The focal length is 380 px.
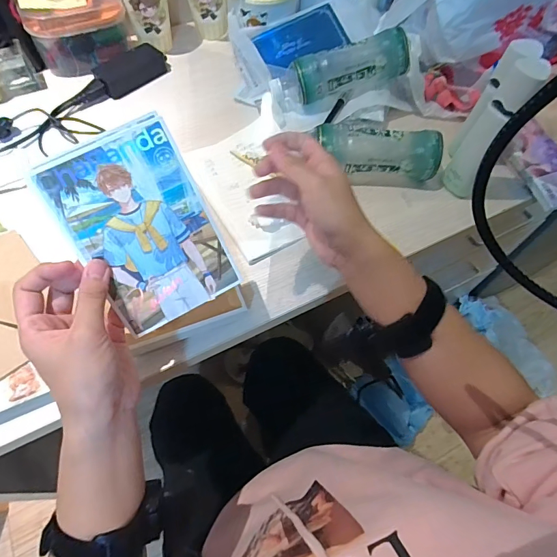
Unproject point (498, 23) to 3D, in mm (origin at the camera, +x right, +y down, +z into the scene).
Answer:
(327, -378, 570)

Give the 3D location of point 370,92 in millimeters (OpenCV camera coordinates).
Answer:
(141, -285, 589)

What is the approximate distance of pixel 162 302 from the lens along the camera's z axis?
0.32 metres

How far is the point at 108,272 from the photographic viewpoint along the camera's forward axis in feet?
0.95

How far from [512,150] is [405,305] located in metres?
0.40

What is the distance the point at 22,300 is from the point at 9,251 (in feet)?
0.68

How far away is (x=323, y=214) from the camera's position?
309mm

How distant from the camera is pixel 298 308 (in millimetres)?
449

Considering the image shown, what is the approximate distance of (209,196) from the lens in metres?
0.51

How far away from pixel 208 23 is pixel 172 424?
2.354ft

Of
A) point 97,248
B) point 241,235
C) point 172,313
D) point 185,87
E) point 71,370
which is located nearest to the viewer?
point 71,370

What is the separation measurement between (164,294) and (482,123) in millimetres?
419

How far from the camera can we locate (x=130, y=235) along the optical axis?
0.29m

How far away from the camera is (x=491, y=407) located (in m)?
0.32

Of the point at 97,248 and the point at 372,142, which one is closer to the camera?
the point at 97,248

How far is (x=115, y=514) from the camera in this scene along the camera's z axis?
27.6 cm

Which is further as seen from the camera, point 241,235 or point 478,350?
point 241,235

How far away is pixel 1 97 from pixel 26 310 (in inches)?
20.08

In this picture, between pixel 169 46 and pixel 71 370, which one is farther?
pixel 169 46

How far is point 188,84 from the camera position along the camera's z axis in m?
0.65

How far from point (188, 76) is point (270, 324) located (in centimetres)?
47.2

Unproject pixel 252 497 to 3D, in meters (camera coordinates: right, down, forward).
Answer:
(-0.031, 0.263, 0.460)

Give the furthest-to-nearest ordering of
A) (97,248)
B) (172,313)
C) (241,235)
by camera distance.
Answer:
(241,235) → (172,313) → (97,248)
